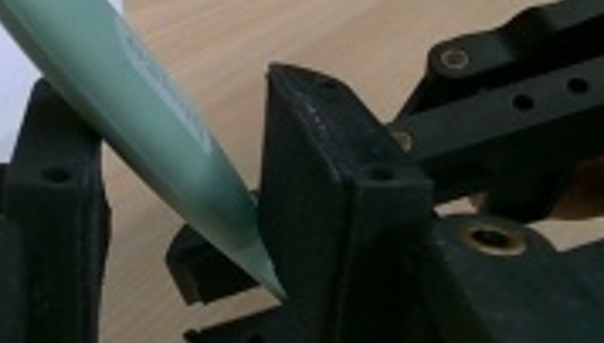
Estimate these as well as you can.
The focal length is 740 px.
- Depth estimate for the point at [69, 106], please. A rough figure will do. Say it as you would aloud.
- ninety-four millimetres
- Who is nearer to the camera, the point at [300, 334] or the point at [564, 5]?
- the point at [300, 334]
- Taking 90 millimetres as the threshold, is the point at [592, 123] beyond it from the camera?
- yes
